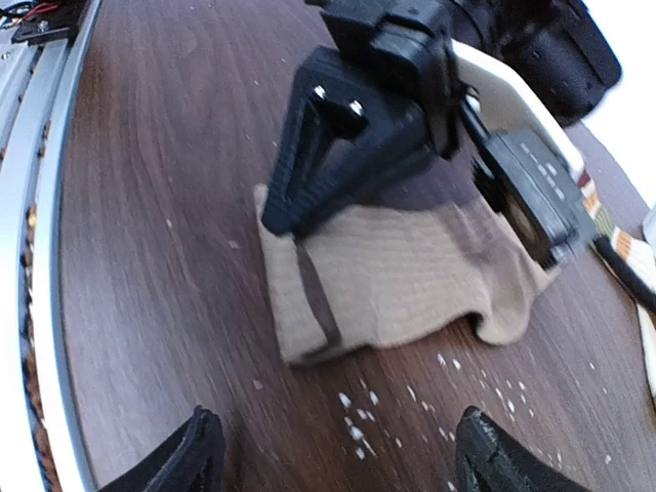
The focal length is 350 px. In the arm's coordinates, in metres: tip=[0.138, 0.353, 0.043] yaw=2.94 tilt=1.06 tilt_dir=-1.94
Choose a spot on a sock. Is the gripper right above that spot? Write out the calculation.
Sock: at (410, 277)
Going straight down, the gripper lands at: (312, 437)
Error right in the picture ≈ 0.048 m
Error up in the picture ≈ 0.078 m
Picture right, in the arm's axes = (cos(yaw), sin(yaw)) = (cos(2.94), sin(2.94)) = (-0.980, 0.200)
Picture up, in the arm's axes = (-sin(yaw), cos(yaw)) = (-0.200, -0.980)
Move = error right × picture right + error up × picture up = 0.048 × (-0.980, 0.200) + 0.078 × (-0.200, -0.980) = (-0.063, -0.067) m
New position = tip + move = (0.138, 0.353) + (-0.063, -0.067) = (0.075, 0.286) m
Distance to move = √((-0.063)² + (-0.067)²) = 0.092 m
Lined up (within 0.02 m)? 0.092 ≥ 0.02, so no
